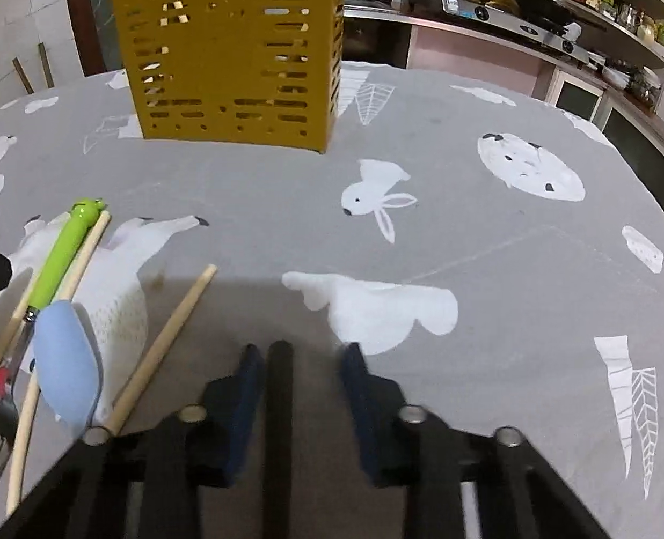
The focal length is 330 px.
Which is more close to camera, the point at 545,330 or the black rod-like handle at 280,425? Answer in JSON. Answer: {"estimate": "black rod-like handle at 280,425"}
Give me the depth of the point at 66,501. In meters, please. Round it. Answer in JSON. Answer: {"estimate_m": 0.04}
Tell me the distance between the camera and the table at 487,246. In meters, please. Round it. Answer in JSON. Answer: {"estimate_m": 0.17}
i need the depth for the point at 262,161
In meters, please. Round it. Answer in JSON. Answer: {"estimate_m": 0.20}
What distance separates the black rod-like handle at 280,425 from the table at 487,246? In meters, please. Round it. Answer in JSON. Answer: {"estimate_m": 0.14}
